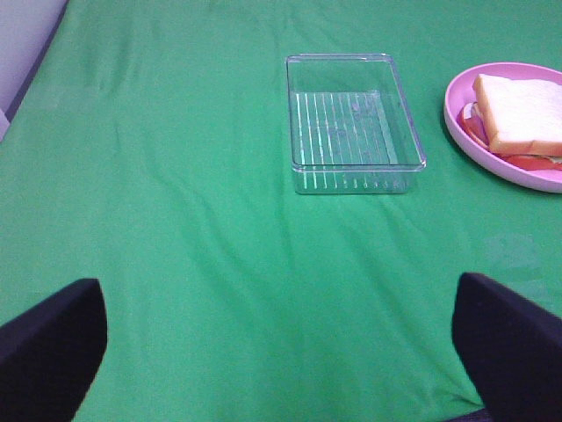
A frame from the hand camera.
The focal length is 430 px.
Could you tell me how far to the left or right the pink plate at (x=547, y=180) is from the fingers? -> right 10.9 inches
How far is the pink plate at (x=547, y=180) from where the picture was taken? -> roughly 17.5 inches
